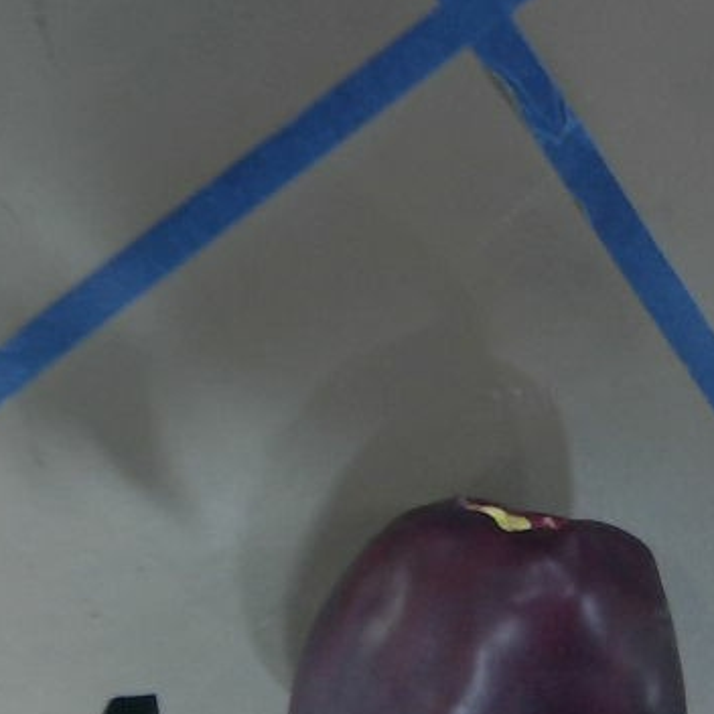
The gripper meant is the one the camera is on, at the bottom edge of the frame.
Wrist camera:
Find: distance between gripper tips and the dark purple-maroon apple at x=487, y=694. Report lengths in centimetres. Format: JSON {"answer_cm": 0.9}
